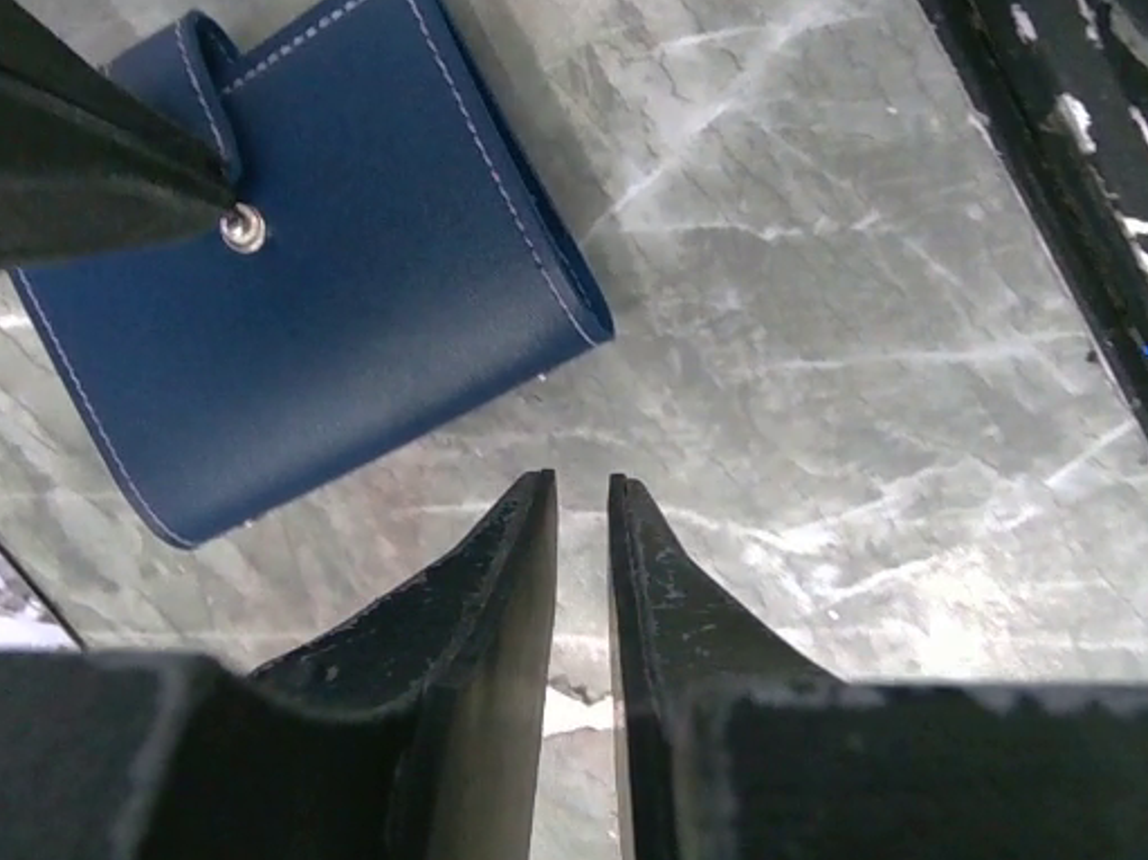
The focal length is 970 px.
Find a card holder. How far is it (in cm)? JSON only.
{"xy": [270, 344], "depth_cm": 18.1}
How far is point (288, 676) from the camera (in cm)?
7.3
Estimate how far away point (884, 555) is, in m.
0.182
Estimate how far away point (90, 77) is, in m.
0.143
